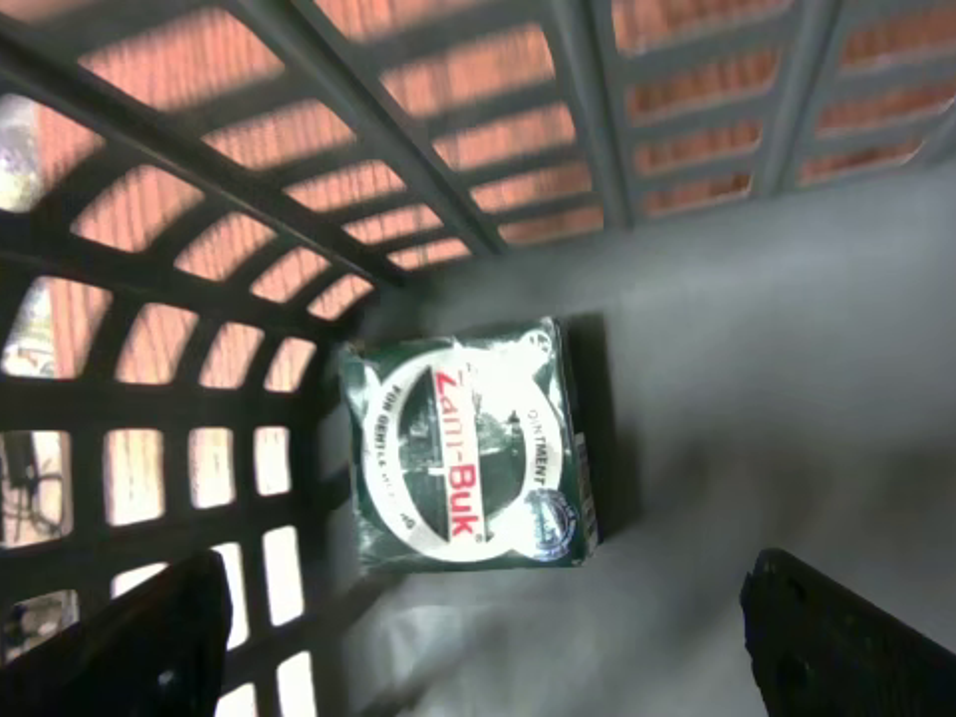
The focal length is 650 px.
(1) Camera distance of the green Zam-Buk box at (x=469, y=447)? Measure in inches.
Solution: 6.7 inches
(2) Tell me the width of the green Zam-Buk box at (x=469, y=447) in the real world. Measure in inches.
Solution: 2.5 inches
